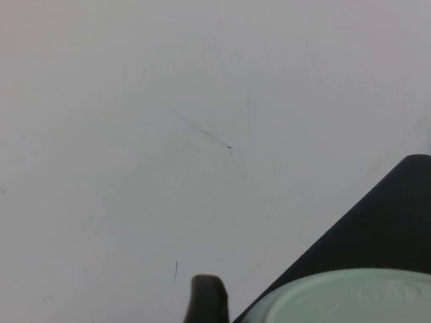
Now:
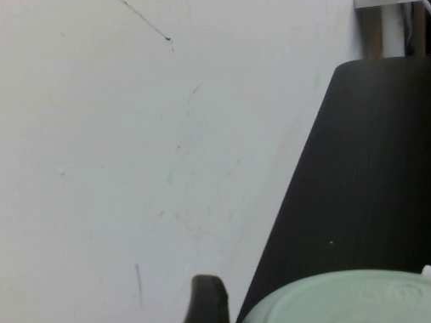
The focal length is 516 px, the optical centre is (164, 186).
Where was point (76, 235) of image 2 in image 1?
[139, 250]
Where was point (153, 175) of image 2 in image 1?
[190, 227]
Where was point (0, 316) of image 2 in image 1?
[99, 277]
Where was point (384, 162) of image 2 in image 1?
[381, 246]
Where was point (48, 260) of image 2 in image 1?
[124, 258]
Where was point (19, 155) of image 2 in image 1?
[122, 213]
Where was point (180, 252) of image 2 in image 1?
[199, 270]
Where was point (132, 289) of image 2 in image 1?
[163, 281]
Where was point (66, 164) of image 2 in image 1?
[142, 218]
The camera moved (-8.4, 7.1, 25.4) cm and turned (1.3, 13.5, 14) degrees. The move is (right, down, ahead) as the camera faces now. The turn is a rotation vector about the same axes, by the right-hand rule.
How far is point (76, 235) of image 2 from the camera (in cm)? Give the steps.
Same point in image 1: (139, 250)
Lens distortion: small
Without the rotation = (139, 250) rotated by (-1.3, -13.5, -14) degrees = (33, 284)
Parallax in y = 284 − 235 = 49 px
Pixels from centre = 284 − 186 = 98 px
Depth = (focal length × move down − pixels from centre × move ahead) ÷ parallax = (516 × 7.1 − 98 × 25.4) ÷ 49 = (3663.6 − 2489.2) ÷ 49 = 1174.4 ÷ 49 = 24.0 cm
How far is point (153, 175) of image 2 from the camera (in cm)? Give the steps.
Same point in image 1: (190, 227)
Lens distortion: small
Without the rotation = (190, 227) rotated by (-1.3, -13.5, -14) degrees = (79, 247)
Parallax in x = 79 − 153 = -74 px
Pixels from centre = 79 − 164 = -85 px
Depth = (focal length × move right − pixels from centre × move ahead) ÷ parallax = (516 × (-8.4) − (-85) × 25.4) ÷ (-74) = (-4334.4 − (-2159)) ÷ (-74) = -2175.4 ÷ (-74) = 29.4 cm
